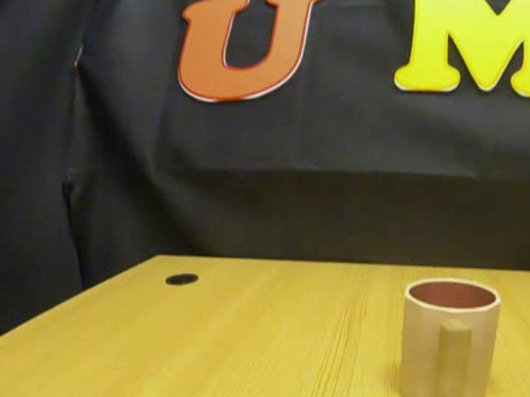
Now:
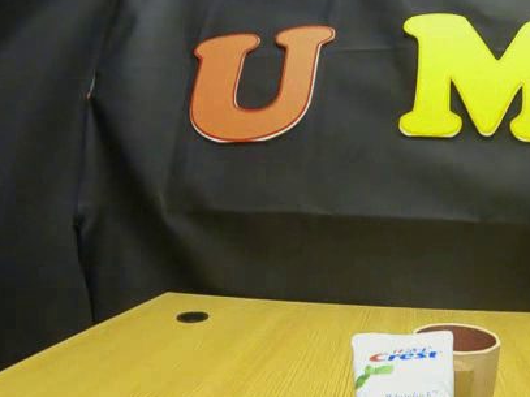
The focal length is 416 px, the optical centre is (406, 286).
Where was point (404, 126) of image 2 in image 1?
[399, 81]
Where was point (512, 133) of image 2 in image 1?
[513, 88]
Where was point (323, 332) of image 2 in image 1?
[315, 291]
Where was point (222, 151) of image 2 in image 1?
[211, 110]
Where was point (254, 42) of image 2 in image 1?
[244, 2]
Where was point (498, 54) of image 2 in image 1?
[497, 9]
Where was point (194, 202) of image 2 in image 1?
[183, 163]
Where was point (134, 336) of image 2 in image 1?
[122, 301]
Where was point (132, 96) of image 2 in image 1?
[119, 61]
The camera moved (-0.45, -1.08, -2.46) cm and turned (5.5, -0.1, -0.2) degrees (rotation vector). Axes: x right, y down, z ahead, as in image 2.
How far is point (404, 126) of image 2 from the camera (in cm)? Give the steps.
Same point in image 1: (399, 81)
Lens distortion: too large to triangulate
Depth ≈ 65.1 cm
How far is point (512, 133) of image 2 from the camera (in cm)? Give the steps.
Same point in image 1: (513, 88)
Lens distortion: too large to triangulate
Depth ≈ 64.5 cm
